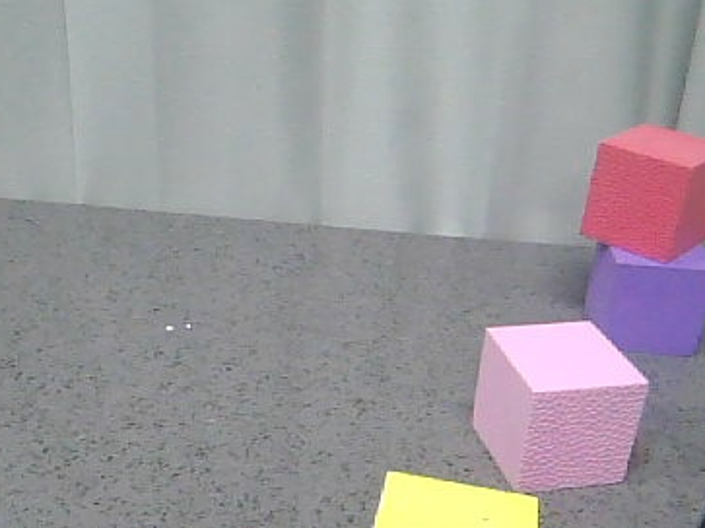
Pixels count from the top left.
Does the pink cube @ (560, 395) measure more than 5 inches in width? True or false?
False
Does the pink cube @ (560, 395) have to move left or right to be centred horizontally in the picture?
left
